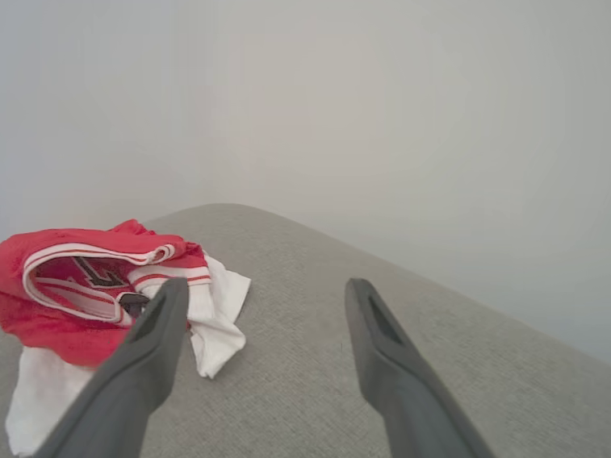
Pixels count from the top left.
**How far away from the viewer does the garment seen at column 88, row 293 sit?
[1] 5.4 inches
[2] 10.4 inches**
[2] 10.4 inches

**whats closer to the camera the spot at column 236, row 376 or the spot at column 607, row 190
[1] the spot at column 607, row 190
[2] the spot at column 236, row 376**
[2] the spot at column 236, row 376

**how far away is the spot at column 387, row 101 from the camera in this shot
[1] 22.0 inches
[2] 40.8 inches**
[1] 22.0 inches

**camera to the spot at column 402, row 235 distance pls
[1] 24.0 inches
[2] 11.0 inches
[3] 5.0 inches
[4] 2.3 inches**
[1] 24.0 inches

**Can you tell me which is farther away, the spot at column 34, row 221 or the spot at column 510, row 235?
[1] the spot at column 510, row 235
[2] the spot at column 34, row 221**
[2] the spot at column 34, row 221

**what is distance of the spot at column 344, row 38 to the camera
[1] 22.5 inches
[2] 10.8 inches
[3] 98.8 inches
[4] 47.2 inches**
[1] 22.5 inches

